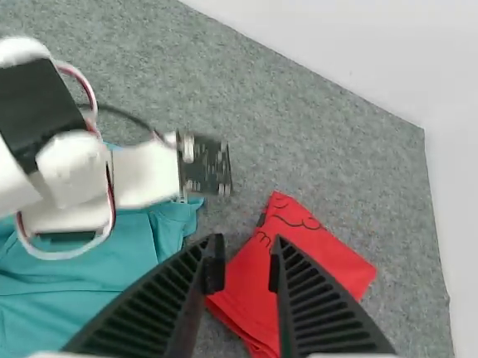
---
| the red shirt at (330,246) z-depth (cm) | 42.4 |
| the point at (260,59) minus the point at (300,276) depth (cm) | 43.2 |
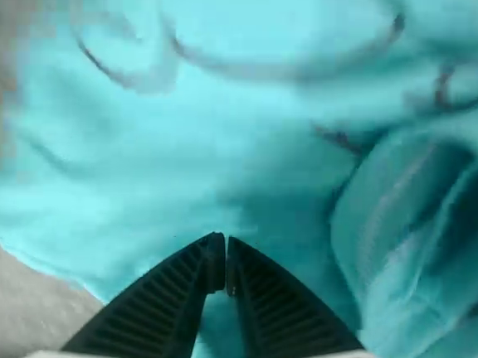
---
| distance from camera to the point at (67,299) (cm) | 19.0 |
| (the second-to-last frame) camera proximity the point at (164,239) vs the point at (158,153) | point at (158,153) |
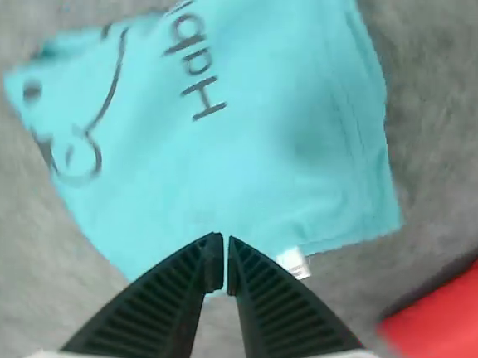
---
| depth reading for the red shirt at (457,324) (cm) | 21.8 |
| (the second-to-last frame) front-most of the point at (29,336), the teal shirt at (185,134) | teal shirt at (185,134) |
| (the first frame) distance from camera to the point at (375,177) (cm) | 55.6 |
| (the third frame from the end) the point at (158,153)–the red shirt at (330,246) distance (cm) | 27.0 |
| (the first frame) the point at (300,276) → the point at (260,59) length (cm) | 47.6 |
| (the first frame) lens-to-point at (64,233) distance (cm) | 19.8 |
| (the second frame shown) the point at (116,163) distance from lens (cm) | 12.3 |
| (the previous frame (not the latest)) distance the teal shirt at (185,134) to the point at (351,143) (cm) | 5.2 |
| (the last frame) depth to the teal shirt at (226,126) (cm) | 19.4 |
